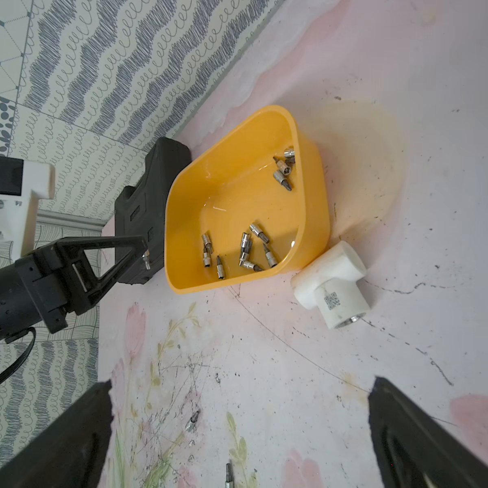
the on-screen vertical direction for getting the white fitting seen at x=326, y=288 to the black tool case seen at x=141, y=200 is up
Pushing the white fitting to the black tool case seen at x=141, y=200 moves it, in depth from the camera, farther
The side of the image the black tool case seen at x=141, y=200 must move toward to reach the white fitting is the right.
